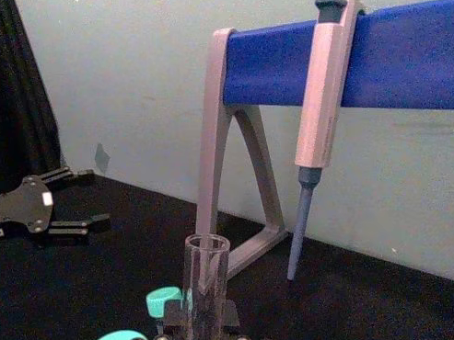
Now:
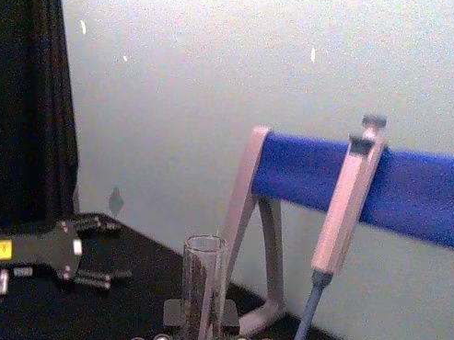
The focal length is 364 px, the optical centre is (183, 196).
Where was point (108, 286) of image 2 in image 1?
[85, 232]
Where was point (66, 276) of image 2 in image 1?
[38, 229]
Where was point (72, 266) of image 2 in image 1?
[44, 218]
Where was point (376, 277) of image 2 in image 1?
[376, 174]
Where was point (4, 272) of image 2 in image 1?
out of view
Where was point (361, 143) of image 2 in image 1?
[329, 6]
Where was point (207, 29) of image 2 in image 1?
out of view
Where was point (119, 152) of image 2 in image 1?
[92, 104]
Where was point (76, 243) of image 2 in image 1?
[46, 195]
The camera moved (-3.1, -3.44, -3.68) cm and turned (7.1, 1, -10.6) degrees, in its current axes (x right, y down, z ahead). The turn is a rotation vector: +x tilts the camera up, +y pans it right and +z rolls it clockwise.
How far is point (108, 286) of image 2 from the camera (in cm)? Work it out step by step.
Match in image 1: (85, 232)
Lens distortion: small
Corrected for the turn = (85, 232) rotated by (-7.1, -1, 10.6) degrees = (67, 259)
Disparity in x = 67 - 108 = -41 px
Pixels from centre = 67 - 183 = -116 px
Depth = (focal length * move right - pixels from centre * move ahead) / disparity = (364 * (-3.1) - (-116) * (-3.68)) / (-41) = (-1128.4 - 426.88) / (-41) = -1555.28 / (-41) = 37.9 cm
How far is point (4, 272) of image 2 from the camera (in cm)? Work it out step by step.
Match in image 1: out of view, so can't triangulate
Depth by eye ~ 36.5 cm
